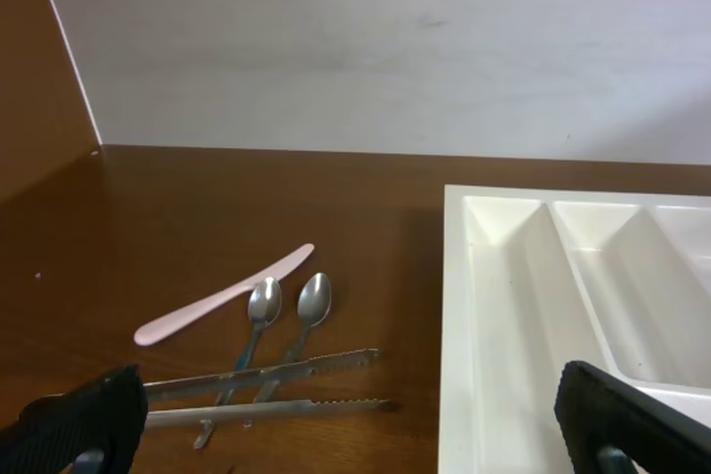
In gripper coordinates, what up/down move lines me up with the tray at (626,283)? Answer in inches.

5.2 inches down

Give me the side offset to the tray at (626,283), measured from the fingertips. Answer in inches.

9.3 inches right

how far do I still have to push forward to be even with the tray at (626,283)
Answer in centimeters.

24.8 centimeters

